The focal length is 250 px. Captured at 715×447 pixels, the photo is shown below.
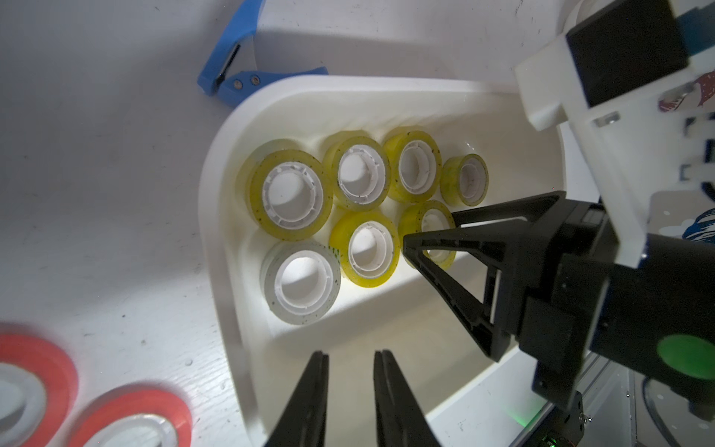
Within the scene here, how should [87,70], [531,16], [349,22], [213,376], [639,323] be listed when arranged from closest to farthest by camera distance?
[639,323], [87,70], [213,376], [349,22], [531,16]

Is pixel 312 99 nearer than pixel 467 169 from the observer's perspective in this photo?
Yes

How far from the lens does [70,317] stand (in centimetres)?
11.5

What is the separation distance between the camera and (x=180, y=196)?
13.3cm

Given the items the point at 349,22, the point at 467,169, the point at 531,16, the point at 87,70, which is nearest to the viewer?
the point at 87,70

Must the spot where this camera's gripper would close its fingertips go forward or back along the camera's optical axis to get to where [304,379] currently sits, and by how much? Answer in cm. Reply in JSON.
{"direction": "back", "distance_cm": 1.8}

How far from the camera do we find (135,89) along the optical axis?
0.400 feet

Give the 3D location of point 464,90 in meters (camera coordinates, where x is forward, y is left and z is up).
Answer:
(0.130, -0.057, 0.062)

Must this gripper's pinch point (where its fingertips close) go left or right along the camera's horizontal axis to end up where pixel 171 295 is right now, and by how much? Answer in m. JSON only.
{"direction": "left", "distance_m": 0.097}

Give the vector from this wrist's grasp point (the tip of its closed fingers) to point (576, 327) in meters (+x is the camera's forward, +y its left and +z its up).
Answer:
(-0.006, -0.079, 0.014)

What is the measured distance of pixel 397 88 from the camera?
11.7 cm

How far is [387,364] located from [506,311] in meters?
0.060

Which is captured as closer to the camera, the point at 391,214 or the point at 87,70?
the point at 87,70

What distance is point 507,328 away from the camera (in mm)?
107

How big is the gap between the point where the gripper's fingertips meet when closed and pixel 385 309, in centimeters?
10.1

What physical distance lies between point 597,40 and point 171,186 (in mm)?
194

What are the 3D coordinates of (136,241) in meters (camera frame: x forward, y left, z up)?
(0.125, 0.109, -0.011)

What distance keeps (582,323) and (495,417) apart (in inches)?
10.46

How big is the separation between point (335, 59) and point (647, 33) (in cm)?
14.6

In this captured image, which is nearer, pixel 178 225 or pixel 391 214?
pixel 178 225

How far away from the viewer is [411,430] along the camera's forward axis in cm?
6.0

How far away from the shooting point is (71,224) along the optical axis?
0.373 ft

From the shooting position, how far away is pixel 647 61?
83 millimetres

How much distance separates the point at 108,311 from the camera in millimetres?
121

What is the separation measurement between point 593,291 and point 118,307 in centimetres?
20.4

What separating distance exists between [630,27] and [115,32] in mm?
210

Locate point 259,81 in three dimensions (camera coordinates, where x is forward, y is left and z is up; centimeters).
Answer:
(12.8, 4.8, 6.6)
